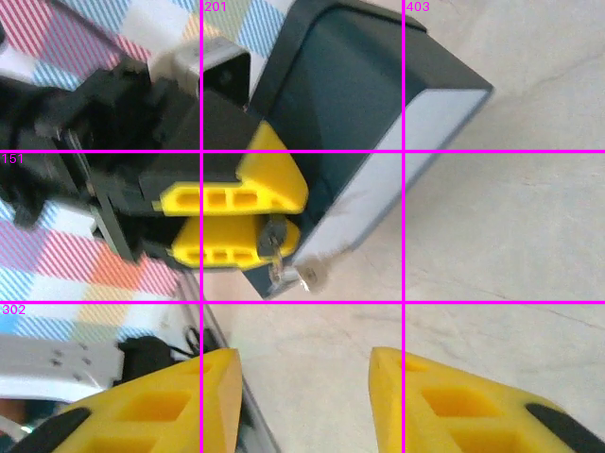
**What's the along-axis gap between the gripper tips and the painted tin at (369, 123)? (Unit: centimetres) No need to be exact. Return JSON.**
{"result_cm": 9}

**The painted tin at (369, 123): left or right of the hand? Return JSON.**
{"result": "right"}

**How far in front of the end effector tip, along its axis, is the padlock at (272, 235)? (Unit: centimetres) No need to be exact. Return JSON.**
{"result_cm": 8}

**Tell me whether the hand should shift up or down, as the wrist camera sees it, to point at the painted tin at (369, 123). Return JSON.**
{"result": "up"}

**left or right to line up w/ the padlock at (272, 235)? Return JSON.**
{"result": "left"}

